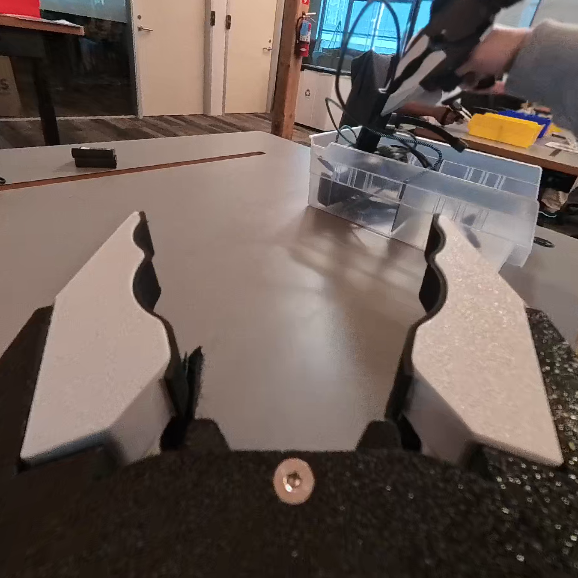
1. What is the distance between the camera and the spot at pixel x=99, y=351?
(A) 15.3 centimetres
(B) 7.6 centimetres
B
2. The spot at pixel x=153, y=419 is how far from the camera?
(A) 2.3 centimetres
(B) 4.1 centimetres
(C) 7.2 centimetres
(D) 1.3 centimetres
C
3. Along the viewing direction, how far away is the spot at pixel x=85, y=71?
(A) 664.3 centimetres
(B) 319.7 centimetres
B
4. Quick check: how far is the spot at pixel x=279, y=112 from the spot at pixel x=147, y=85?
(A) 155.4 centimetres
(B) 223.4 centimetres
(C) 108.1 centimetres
A
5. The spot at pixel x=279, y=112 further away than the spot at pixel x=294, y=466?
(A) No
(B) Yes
B
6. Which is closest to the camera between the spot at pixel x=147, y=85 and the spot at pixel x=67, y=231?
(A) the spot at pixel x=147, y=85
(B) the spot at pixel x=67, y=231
B
